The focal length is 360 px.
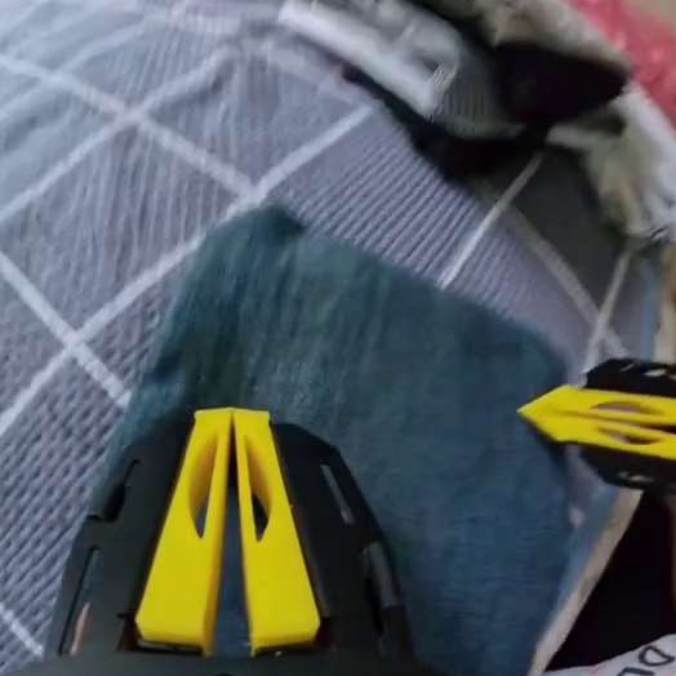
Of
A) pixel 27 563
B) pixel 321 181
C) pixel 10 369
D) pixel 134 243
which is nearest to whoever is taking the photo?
pixel 27 563

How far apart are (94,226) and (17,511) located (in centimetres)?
23.2

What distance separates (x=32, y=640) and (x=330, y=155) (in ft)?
1.538

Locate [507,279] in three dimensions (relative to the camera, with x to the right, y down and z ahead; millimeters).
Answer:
(162, -59, 338)

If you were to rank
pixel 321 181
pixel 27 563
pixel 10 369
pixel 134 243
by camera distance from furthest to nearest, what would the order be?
1. pixel 321 181
2. pixel 134 243
3. pixel 10 369
4. pixel 27 563

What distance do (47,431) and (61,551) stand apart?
84mm

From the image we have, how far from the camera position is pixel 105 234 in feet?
0.814

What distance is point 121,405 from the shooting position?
20.6 centimetres

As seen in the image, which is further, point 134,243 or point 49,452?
point 134,243

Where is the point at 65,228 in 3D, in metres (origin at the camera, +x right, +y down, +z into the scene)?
(-0.216, -0.104, 0.241)

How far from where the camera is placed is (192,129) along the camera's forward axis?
1.004ft

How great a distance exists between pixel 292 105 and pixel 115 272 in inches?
9.98

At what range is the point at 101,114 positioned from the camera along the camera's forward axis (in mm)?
292

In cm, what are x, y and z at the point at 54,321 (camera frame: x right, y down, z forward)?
(-20.4, -2.1, 21.3)

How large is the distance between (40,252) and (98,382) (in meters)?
0.134

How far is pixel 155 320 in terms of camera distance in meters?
0.234

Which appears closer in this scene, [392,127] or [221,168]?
[221,168]

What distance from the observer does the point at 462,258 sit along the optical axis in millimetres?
328

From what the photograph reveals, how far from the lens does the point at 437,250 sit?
32.2 cm

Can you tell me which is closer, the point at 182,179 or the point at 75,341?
the point at 75,341

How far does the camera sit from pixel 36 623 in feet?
0.422

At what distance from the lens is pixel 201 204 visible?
278 mm

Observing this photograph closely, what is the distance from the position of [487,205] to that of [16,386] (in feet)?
1.495
